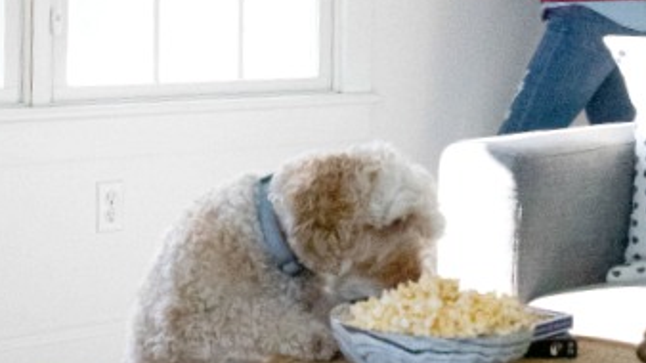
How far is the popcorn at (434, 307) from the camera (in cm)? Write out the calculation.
Opposite edges: (343, 307), (533, 322)
Physical size ≈ 20.0 cm
Size in pixels = √((533 − 343)² + (322 − 307)²) = 191 px
Focal length ≈ 1460 px
Distance from the camera = focal length × physical size ÷ size in pixels = 1460 × 20.0 ÷ 191 = 152.9 cm
